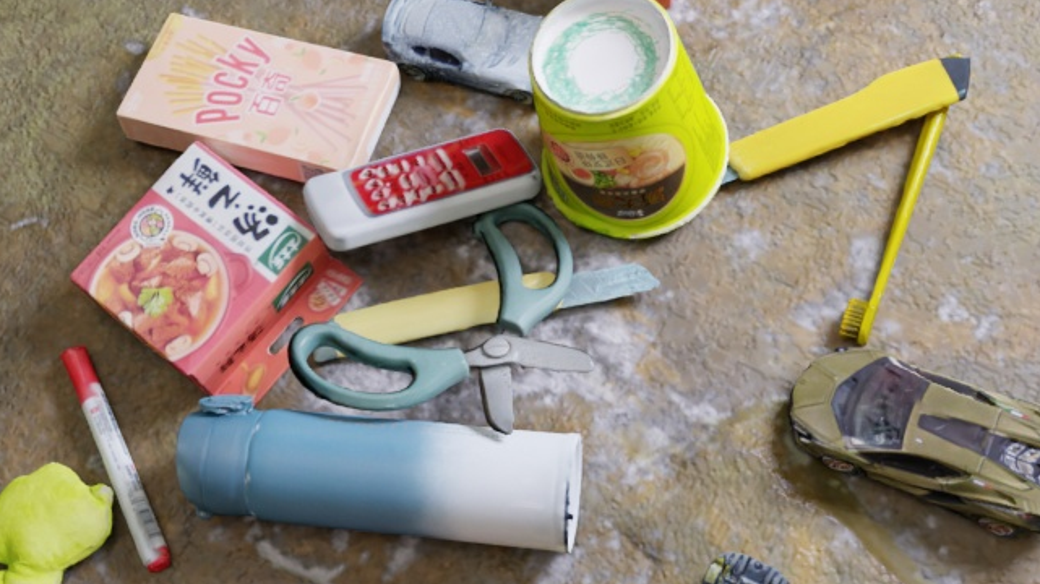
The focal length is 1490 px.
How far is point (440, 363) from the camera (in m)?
0.829
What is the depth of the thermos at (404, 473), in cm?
80.9
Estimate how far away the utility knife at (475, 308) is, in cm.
86.1
